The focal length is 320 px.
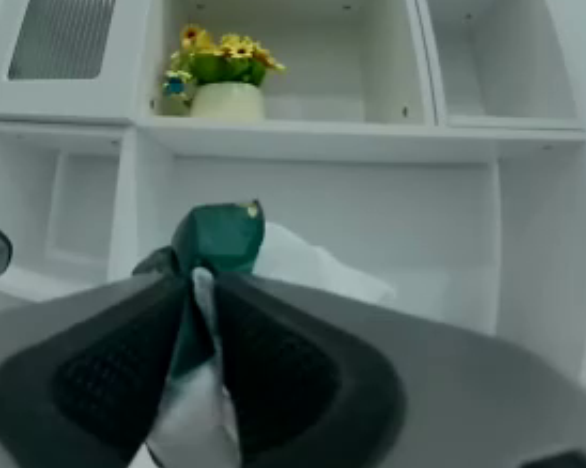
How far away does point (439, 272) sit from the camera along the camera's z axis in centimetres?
70.6

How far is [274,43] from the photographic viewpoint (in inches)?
24.32

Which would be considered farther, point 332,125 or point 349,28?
point 349,28

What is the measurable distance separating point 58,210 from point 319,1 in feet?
2.361

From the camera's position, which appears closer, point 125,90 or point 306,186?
point 125,90

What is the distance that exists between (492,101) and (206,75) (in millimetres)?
621

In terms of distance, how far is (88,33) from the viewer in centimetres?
34.0

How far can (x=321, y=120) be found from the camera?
65.0cm

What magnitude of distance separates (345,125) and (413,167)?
13.21 inches

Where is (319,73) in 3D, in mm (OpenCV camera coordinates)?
(70, -328, 638)

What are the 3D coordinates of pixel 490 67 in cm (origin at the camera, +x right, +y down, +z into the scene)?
(45.8, -32.1, 63.8)

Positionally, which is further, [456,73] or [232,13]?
[456,73]

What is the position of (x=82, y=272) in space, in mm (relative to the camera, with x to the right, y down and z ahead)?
(-426, 108, 608)

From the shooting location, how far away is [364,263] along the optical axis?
68.5 cm

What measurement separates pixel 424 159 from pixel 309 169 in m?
0.222

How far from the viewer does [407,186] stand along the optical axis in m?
0.685

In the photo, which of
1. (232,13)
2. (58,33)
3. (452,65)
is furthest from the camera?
(452,65)

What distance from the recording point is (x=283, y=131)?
398 millimetres

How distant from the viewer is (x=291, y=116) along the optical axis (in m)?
0.640

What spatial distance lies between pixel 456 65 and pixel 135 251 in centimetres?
76.4

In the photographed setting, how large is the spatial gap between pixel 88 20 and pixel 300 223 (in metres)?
0.532

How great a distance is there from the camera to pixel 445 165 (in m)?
0.693

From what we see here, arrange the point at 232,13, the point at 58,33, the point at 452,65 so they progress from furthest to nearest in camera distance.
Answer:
the point at 452,65
the point at 232,13
the point at 58,33
